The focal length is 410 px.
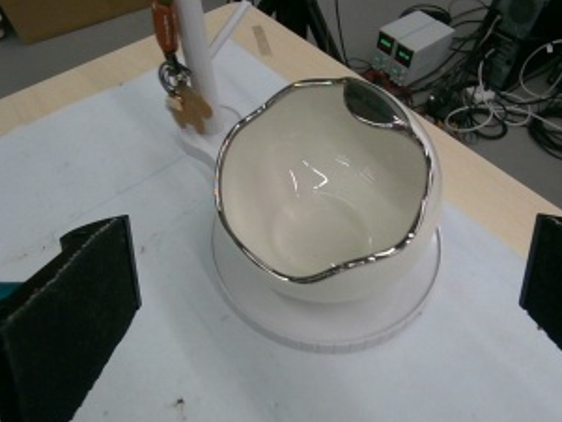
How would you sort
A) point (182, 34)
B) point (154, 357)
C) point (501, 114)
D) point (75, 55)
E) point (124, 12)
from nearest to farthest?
point (154, 357), point (182, 34), point (501, 114), point (75, 55), point (124, 12)

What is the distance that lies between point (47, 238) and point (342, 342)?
0.769 feet

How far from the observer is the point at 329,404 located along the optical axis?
0.24 metres

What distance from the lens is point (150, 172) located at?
35.1cm

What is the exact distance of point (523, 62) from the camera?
131.1cm

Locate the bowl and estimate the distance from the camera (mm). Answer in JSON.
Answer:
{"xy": [323, 206], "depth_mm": 299}

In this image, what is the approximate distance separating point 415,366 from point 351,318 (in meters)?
0.05

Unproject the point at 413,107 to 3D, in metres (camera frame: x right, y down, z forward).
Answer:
(0.440, -0.344, 1.343)

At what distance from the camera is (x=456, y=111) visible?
129.8 cm

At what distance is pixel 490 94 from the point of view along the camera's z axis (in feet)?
4.36

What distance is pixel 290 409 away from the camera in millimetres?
240

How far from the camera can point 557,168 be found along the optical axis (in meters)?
1.19

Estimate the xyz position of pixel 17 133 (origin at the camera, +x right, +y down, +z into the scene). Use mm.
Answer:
(-247, -73, 381)

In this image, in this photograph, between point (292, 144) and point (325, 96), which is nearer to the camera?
point (325, 96)

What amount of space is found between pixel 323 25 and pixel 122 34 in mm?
808

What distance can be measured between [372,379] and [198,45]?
0.25 m

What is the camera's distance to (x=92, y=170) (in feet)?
1.16
